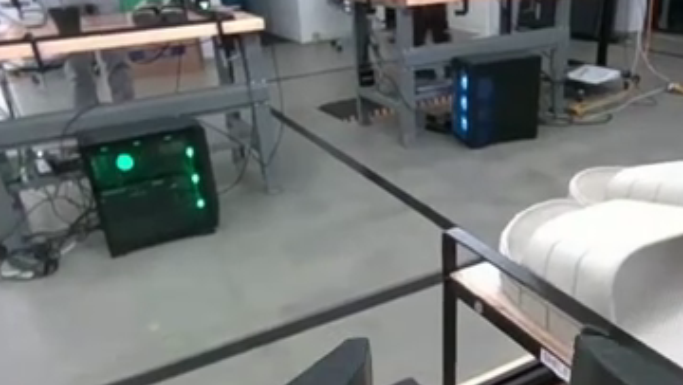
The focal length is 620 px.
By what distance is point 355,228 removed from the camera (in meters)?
2.831

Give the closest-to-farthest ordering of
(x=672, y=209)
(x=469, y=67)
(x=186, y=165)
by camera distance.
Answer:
(x=672, y=209) < (x=186, y=165) < (x=469, y=67)

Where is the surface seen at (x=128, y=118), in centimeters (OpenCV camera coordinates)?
(-90.9, -31.0, 280.9)

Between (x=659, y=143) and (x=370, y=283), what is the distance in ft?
7.199

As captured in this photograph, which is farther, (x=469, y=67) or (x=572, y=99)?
(x=572, y=99)

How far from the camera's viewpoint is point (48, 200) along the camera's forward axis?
301.1 centimetres

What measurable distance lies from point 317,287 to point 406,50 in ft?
5.665

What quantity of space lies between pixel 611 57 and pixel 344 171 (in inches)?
116.64

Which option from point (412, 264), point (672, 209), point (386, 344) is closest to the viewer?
point (672, 209)

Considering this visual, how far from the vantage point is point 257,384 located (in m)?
1.905

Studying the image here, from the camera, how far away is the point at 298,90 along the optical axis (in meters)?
5.226

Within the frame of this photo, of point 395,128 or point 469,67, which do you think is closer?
point 469,67

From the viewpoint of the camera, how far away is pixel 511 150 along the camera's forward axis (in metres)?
3.595

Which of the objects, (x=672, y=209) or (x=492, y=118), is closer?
(x=672, y=209)

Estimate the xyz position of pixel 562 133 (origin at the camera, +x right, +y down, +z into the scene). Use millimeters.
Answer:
(1384, -369, 3767)

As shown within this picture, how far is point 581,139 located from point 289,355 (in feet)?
8.142

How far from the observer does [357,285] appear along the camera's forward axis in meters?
2.388

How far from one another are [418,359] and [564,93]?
2921 millimetres

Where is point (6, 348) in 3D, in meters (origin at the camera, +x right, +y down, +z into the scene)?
(-1.157, 0.545, 2.218)

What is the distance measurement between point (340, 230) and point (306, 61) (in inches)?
133.48

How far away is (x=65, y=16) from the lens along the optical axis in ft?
9.189

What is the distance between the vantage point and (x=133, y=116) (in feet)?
9.253

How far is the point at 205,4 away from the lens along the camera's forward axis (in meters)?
3.187
